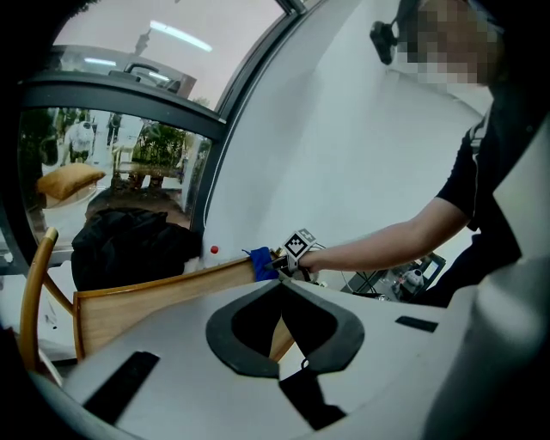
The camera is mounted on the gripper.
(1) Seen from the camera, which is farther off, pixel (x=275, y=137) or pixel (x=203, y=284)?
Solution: I think pixel (x=275, y=137).
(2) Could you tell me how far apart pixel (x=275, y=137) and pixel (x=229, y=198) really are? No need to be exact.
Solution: Around 11 inches.
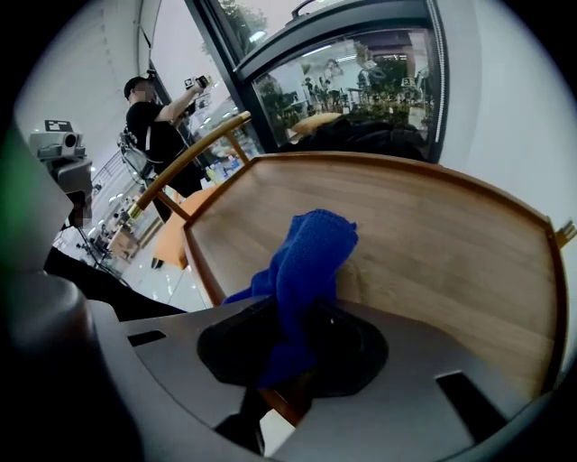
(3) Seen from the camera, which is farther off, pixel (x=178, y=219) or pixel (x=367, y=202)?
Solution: I think pixel (x=178, y=219).
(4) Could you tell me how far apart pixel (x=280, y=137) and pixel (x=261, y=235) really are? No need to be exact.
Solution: Around 36 inches.
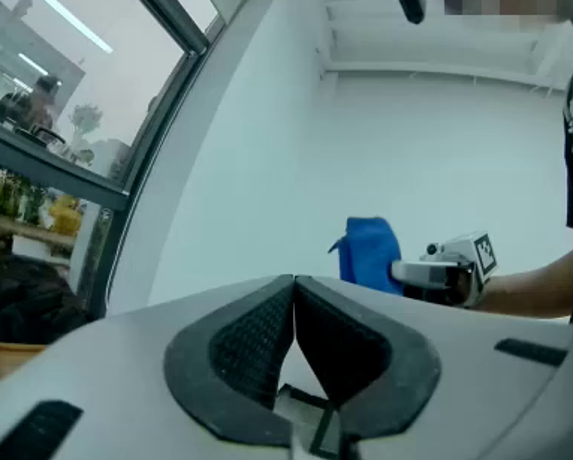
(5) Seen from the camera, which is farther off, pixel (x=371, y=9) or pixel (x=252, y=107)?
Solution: I think pixel (x=371, y=9).
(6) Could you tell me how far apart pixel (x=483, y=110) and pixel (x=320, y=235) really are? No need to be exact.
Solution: Around 64 inches.
